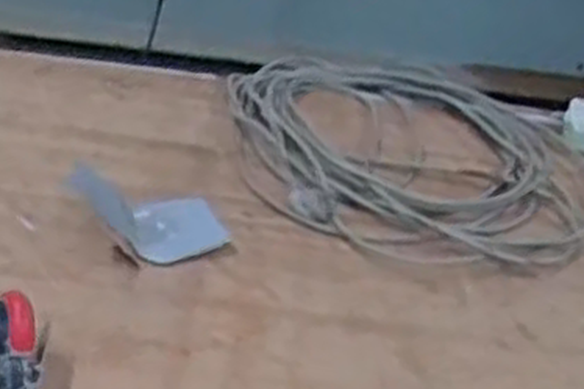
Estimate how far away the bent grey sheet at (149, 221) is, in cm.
96.4
